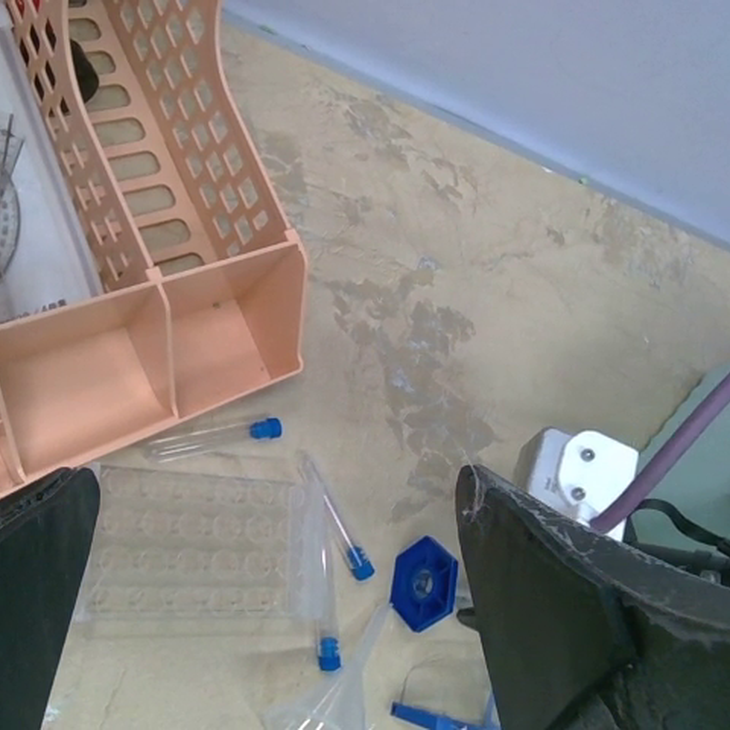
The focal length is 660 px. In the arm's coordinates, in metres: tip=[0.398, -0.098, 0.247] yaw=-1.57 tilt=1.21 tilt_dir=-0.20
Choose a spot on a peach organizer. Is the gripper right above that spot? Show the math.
Peach organizer: at (210, 330)
Going straight down, the gripper lands at: (85, 543)
Gap right in the picture ~ 0.059 m
Gap up in the picture ~ 0.130 m
Picture right, in the arm's axes = (cos(yaw), sin(yaw)) = (cos(-1.57), sin(-1.57)) = (0.001, -1.000)
Picture up, in the arm's axes = (-sin(yaw), cos(yaw)) = (1.000, 0.001)
Move = gap right * picture right + gap up * picture up = 0.059 * (0.001, -1.000) + 0.130 * (1.000, 0.001) = (0.130, -0.059) m
New position = tip + move = (0.398, -0.098) + (0.130, -0.059) = (0.528, -0.157) m
Length of the move = sqrt(0.130**2 + (-0.059)**2) = 0.143 m
Lined up (within 0.02 m)? 0.143 >= 0.02, so no
